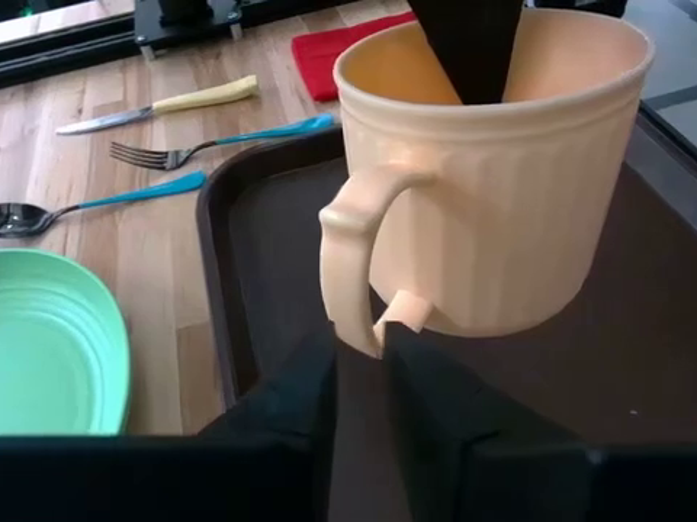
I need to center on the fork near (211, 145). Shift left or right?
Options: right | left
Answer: left
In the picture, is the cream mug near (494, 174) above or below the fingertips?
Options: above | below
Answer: above
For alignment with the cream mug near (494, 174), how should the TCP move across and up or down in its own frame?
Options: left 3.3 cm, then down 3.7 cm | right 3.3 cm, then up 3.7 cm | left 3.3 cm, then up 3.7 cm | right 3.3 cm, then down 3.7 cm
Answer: right 3.3 cm, then up 3.7 cm
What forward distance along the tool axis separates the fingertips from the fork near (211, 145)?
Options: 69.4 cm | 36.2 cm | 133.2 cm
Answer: 36.2 cm
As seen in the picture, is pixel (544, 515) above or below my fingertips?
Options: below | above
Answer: below
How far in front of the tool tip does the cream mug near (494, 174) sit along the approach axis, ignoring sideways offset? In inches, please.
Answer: 0.8 in
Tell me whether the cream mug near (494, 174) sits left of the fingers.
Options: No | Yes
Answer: No
